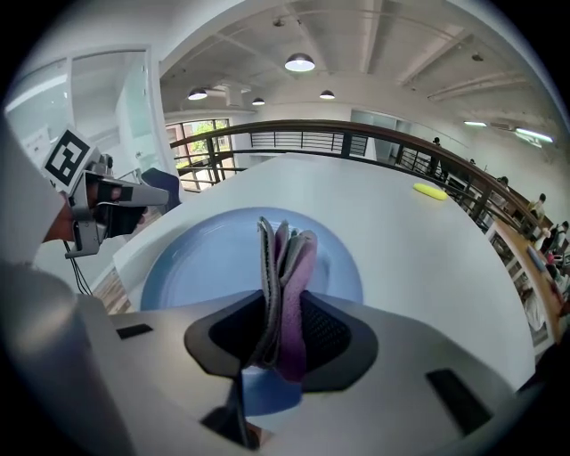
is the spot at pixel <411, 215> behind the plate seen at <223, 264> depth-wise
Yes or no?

Yes.

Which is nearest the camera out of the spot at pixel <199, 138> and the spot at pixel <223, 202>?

The spot at pixel <223, 202>.

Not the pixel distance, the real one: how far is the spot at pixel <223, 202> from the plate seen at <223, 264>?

About 194mm.

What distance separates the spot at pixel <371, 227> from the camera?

About 234mm.

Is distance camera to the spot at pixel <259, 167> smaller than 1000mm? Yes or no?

Yes.

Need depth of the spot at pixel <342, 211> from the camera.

About 279mm.

